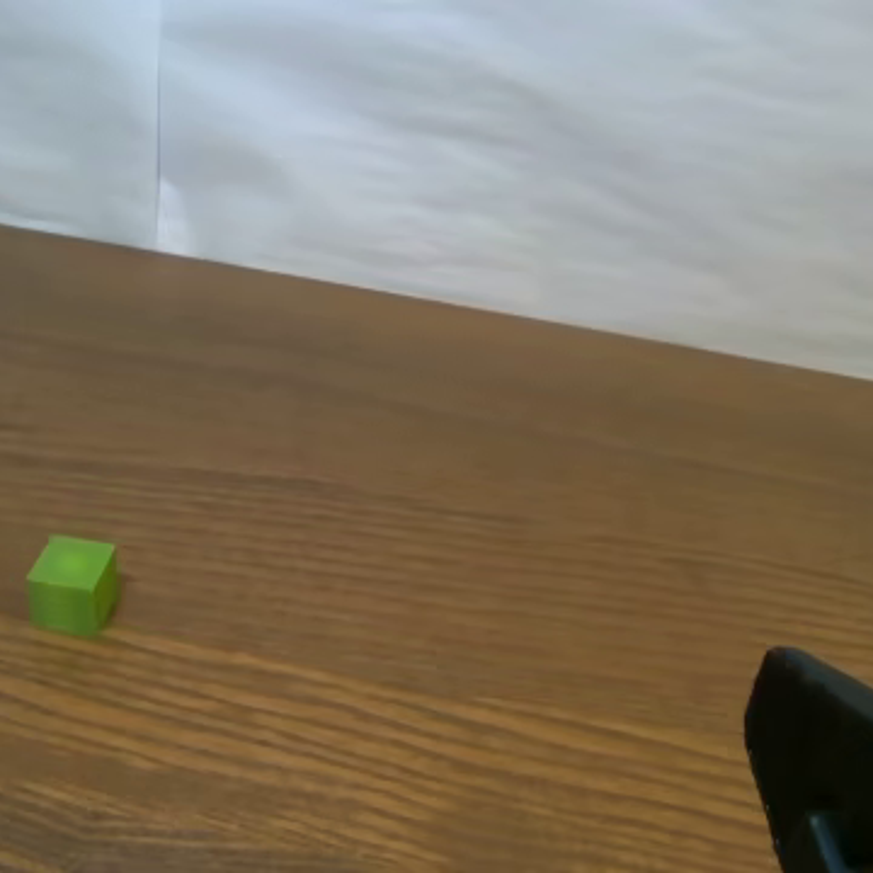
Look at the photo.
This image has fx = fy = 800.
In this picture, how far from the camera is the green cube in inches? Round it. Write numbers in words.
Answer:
twelve inches
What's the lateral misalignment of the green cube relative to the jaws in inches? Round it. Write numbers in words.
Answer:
four inches left
